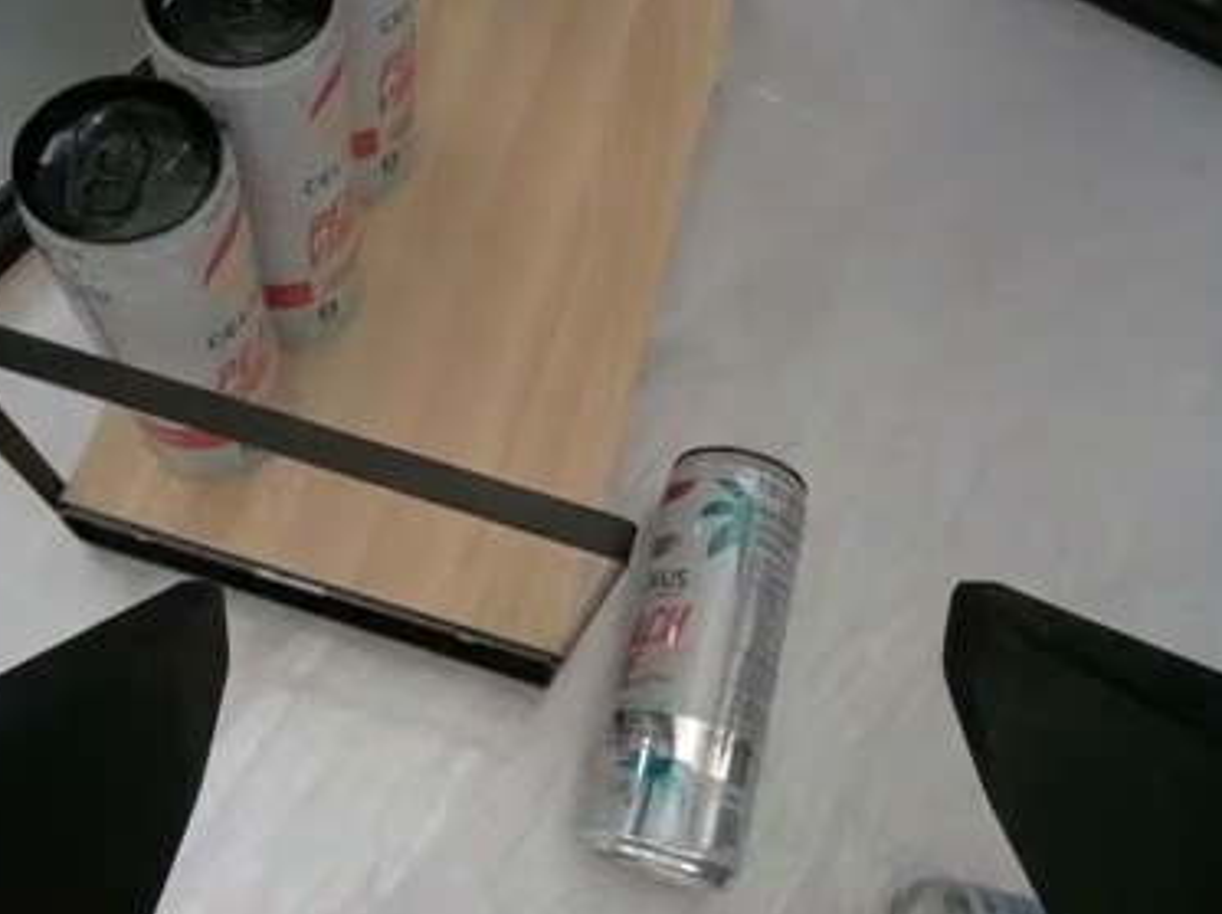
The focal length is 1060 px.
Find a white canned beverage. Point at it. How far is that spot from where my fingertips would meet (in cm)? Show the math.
Where the fingertips would meet: at (579, 624), depth ≈ 11.0 cm
White canned beverage: at (126, 171), depth ≈ 27.5 cm
Ahead = object depth − fingertip depth = 27.5 − 11.0 = 16.5 cm
Right of the fingertips ≈ -10.2 cm
Down from the fingertips ≈ -8.9 cm
Distance = √(ahead² + right² + down²) = √(16.5² + (-10.2)² + (-8.9)²) = 21.3 cm
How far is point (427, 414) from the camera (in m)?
0.42
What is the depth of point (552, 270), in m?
0.46
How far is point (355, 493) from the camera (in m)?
0.41
